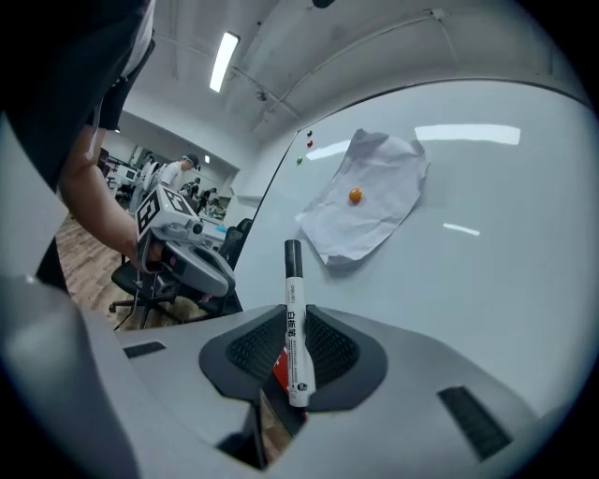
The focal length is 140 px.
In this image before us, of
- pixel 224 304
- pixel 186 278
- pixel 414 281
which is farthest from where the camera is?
pixel 224 304

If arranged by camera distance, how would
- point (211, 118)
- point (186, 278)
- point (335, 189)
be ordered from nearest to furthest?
1. point (186, 278)
2. point (335, 189)
3. point (211, 118)

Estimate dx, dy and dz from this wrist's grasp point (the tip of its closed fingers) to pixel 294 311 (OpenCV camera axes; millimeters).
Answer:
(2, 8, 5)

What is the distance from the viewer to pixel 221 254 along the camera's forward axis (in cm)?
112.9

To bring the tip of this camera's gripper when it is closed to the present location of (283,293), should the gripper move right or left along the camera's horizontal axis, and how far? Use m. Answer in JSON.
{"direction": "left", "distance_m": 0.038}

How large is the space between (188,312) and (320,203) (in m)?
1.687

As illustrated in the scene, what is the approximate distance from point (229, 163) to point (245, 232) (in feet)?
10.556

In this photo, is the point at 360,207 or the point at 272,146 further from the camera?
the point at 272,146

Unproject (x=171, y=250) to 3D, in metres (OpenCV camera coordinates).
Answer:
(-0.161, 0.016, 0.142)

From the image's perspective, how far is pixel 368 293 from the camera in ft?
0.686

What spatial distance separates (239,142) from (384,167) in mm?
3850

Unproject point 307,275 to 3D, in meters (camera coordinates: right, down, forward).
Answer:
(0.017, 0.087, 0.320)

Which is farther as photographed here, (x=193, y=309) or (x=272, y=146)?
(x=272, y=146)

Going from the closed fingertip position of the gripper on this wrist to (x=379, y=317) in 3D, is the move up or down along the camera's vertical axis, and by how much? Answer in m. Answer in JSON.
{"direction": "down", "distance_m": 0.068}

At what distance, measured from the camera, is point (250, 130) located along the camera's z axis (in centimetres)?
295.1

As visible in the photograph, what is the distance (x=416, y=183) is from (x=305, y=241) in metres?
0.269

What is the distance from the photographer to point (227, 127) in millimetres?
2670

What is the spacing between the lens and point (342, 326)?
7.3 centimetres

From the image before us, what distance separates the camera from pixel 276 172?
2.272 feet

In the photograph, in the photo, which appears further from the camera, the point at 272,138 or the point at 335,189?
the point at 272,138

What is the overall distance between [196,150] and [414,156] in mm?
4674

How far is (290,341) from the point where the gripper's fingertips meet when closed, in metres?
0.033

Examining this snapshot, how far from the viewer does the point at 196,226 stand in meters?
0.198

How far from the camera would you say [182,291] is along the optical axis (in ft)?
0.593

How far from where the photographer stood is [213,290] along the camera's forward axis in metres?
0.150

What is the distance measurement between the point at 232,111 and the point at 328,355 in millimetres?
4252

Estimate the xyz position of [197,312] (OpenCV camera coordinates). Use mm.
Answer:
(-1099, 803, 1214)
